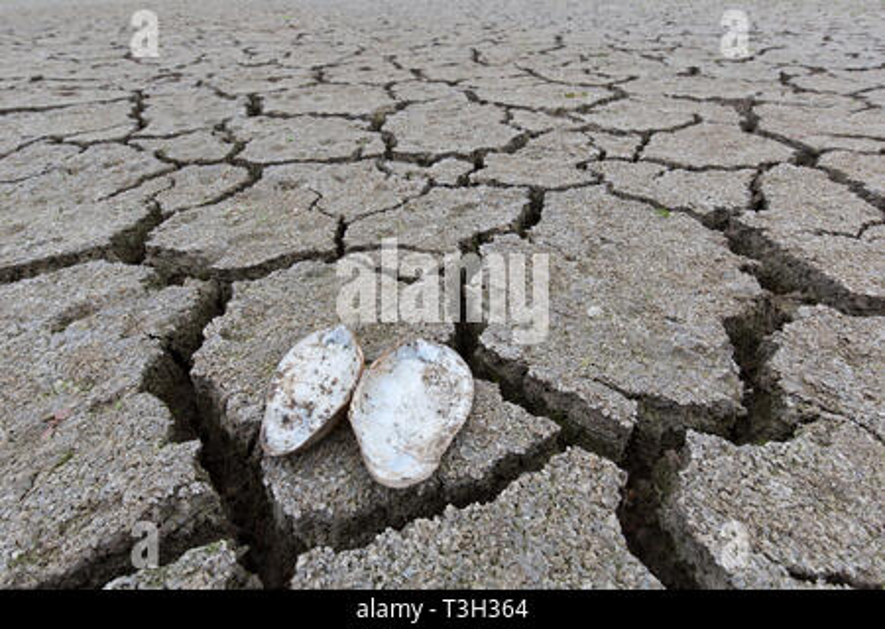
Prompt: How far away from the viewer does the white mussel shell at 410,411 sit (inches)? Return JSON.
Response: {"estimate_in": 15.3}

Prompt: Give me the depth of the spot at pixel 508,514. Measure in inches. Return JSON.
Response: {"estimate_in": 14.0}

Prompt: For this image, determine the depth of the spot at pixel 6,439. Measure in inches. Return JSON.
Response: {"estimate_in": 16.2}

